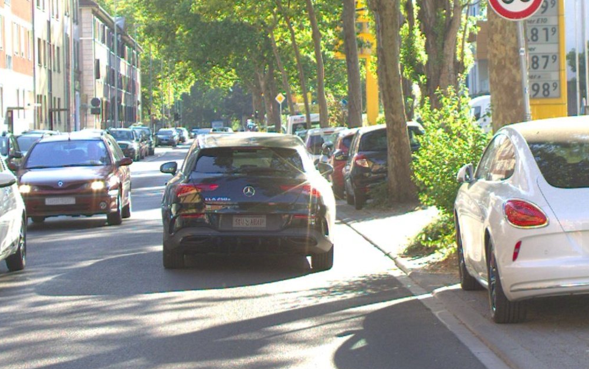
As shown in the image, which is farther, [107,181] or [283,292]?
[107,181]

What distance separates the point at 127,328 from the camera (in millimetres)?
15704

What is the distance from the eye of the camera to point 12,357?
1398cm

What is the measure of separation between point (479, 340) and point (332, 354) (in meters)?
1.46

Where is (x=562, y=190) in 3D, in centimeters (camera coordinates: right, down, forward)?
(195, 5, 1463)

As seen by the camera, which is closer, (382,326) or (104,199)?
(382,326)

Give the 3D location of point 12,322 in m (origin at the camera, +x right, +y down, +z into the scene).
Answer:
(-2.29, 1.12, 16.30)

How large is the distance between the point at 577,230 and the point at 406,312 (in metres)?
3.10

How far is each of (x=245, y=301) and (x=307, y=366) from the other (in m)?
4.81

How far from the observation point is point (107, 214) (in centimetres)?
3106

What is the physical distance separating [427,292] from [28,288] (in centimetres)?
390

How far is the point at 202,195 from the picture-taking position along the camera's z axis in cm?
1995

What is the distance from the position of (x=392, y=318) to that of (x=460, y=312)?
2.69ft

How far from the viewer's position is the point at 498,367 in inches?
529

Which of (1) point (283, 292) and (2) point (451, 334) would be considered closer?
(2) point (451, 334)

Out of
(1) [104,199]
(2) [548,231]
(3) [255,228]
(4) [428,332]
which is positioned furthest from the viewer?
(1) [104,199]

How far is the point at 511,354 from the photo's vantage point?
13947mm

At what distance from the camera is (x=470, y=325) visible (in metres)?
16.2

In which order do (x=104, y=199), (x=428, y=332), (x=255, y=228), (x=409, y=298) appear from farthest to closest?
(x=104, y=199), (x=255, y=228), (x=409, y=298), (x=428, y=332)

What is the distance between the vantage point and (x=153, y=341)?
1477cm

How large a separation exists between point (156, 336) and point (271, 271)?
6.87 metres

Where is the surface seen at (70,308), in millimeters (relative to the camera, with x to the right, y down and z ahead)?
(-1936, 1066, 17396)

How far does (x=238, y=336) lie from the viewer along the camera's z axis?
15.2 metres
